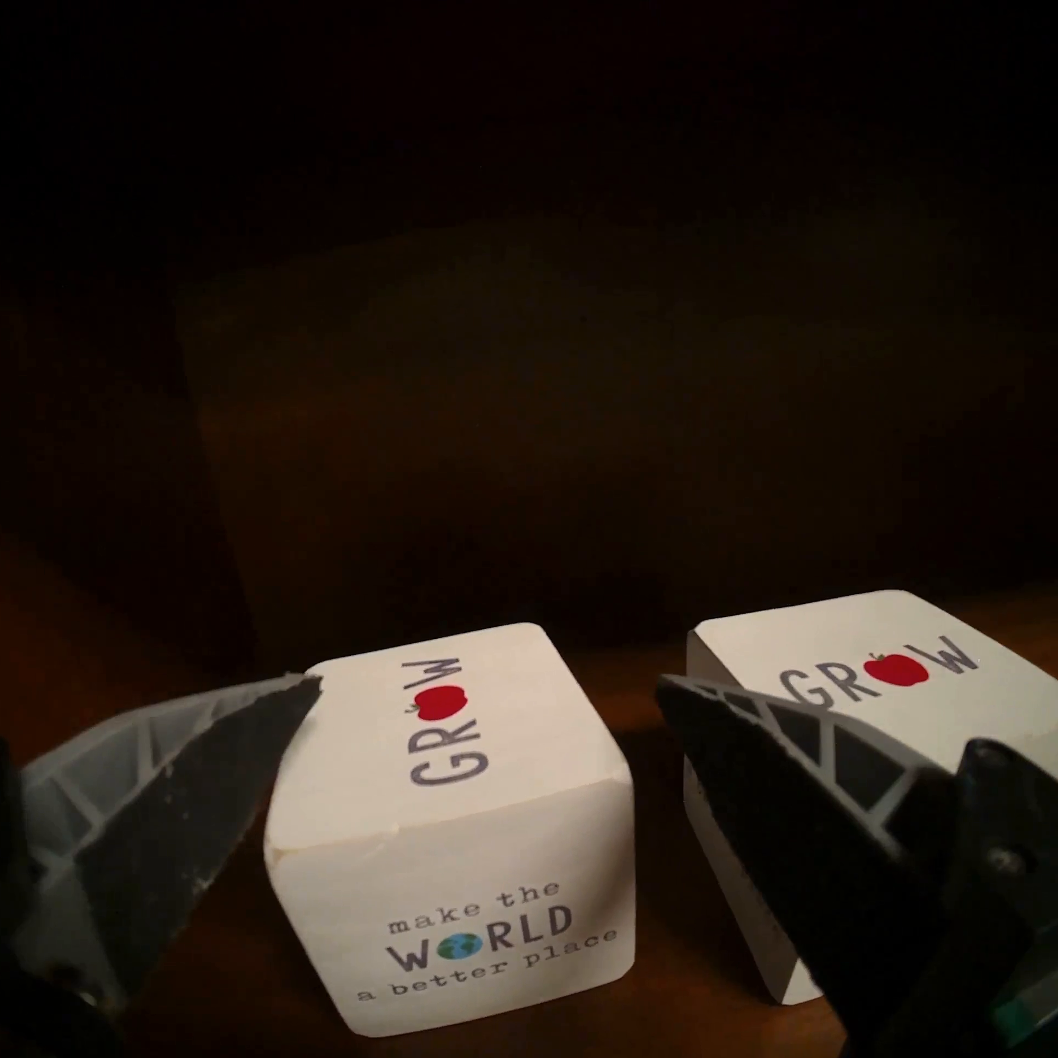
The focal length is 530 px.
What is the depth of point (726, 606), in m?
0.340
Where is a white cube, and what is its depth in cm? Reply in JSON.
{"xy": [449, 841], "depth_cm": 9.9}
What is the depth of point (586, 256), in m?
0.278
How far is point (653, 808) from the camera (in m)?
0.183
